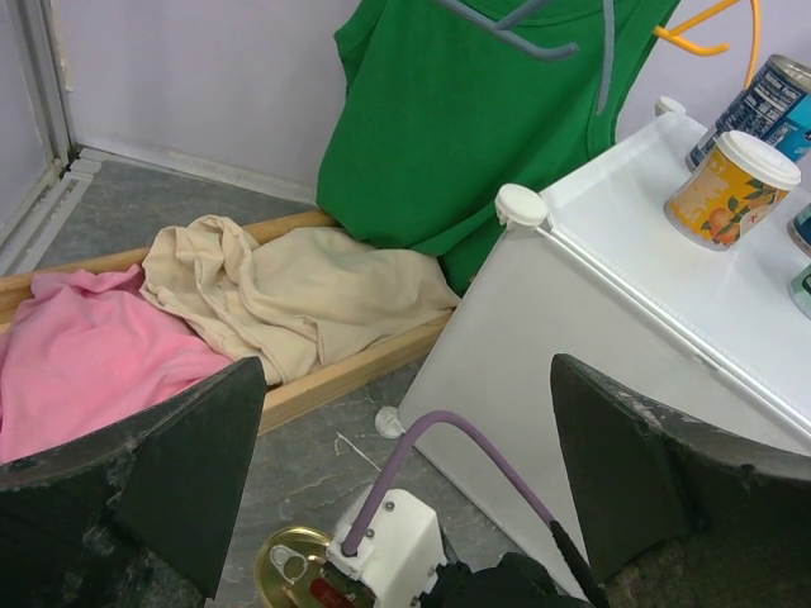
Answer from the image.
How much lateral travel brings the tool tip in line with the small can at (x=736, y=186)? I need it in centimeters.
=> right by 24.7 centimeters
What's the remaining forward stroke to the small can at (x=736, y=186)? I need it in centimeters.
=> 22.0 centimeters
